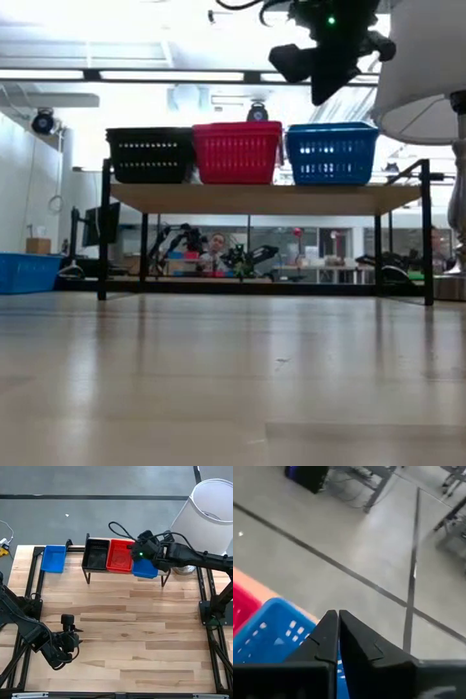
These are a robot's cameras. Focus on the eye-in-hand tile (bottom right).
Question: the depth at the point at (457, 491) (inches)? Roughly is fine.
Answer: Approx. 164 inches

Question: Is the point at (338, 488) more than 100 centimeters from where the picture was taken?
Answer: Yep

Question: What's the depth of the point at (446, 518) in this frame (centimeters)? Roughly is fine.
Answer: Approx. 344 centimeters

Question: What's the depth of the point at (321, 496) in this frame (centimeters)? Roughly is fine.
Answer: Approx. 245 centimeters

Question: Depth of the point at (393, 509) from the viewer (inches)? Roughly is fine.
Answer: Approx. 123 inches

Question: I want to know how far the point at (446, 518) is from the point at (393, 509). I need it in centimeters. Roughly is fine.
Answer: Approx. 91 centimeters

